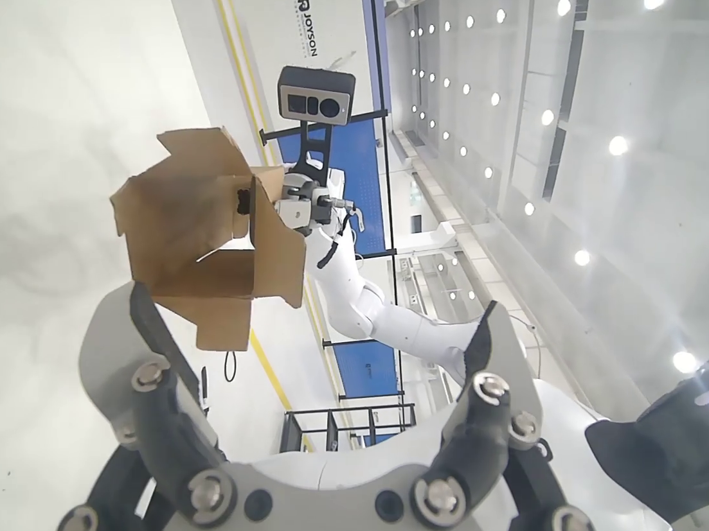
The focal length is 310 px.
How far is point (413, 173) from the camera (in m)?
6.916
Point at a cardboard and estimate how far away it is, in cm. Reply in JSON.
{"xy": [176, 212], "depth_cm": 22.3}
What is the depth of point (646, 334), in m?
3.281
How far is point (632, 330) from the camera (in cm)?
344.2
